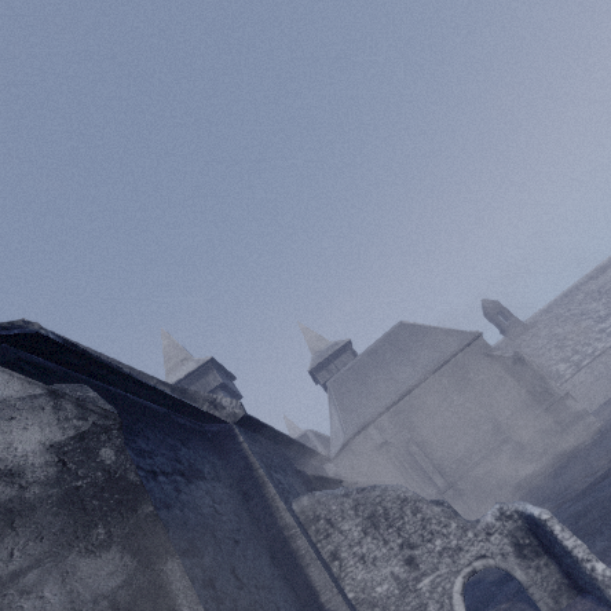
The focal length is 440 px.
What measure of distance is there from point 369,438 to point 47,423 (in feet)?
80.8

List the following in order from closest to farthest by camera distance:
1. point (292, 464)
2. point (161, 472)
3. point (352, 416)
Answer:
point (161, 472), point (292, 464), point (352, 416)

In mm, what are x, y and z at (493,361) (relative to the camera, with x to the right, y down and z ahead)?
(10665, 3306, 24947)

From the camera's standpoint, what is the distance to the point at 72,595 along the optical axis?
237 centimetres

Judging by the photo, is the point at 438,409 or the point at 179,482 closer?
the point at 179,482

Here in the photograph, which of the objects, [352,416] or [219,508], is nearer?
[219,508]

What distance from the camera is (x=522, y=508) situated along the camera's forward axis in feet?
28.6

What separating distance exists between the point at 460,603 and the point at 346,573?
2363 mm

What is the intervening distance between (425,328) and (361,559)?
68.6 feet

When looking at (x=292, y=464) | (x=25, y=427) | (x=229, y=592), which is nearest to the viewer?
(x=25, y=427)

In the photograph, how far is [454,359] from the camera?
25.7 meters

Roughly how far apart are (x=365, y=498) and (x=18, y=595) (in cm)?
846

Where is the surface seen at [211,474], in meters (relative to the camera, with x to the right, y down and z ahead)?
(-1.94, 3.50, 8.79)

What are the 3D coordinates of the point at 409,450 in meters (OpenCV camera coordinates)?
(5.72, 8.12, 23.79)

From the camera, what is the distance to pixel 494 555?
8.69m

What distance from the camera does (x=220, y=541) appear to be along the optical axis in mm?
6991

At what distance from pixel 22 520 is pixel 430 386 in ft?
82.3

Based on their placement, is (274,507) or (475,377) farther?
(475,377)

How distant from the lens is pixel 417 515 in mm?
9282

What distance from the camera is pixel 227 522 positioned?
7.82 m

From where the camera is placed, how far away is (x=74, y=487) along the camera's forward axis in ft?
9.23

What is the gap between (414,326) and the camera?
29.4 m

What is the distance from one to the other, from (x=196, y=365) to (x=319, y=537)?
1701 cm
